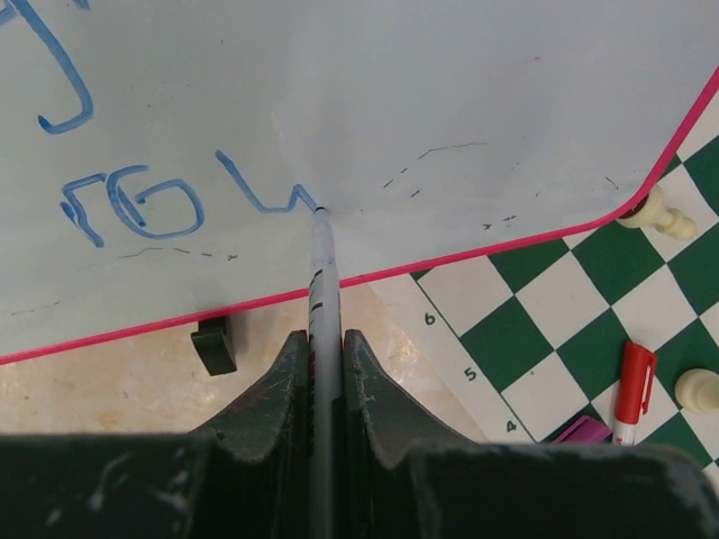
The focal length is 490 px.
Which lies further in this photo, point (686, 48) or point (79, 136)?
point (686, 48)

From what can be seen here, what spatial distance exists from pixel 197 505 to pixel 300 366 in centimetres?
7.4

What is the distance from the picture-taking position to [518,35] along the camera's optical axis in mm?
140

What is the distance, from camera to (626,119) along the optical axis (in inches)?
7.01

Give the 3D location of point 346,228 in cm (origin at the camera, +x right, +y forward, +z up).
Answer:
(-0.5, 19.2, 1.6)

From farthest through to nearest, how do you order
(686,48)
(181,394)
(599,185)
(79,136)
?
(181,394), (599,185), (686,48), (79,136)

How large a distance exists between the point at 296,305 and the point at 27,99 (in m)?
0.146

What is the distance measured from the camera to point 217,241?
0.180m

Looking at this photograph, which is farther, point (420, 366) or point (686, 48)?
point (420, 366)

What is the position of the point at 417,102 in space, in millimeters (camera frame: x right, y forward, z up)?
(18, 152, 52)

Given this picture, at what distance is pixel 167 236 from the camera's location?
0.561 ft

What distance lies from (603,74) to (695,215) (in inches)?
5.67

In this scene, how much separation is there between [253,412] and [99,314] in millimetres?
147

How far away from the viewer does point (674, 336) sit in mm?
263

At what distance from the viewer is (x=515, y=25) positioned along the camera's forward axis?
0.449 feet

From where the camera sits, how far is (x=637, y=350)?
0.253 meters

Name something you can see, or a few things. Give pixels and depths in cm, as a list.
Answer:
- marker (320, 264): 15.8 cm

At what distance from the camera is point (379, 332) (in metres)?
0.247
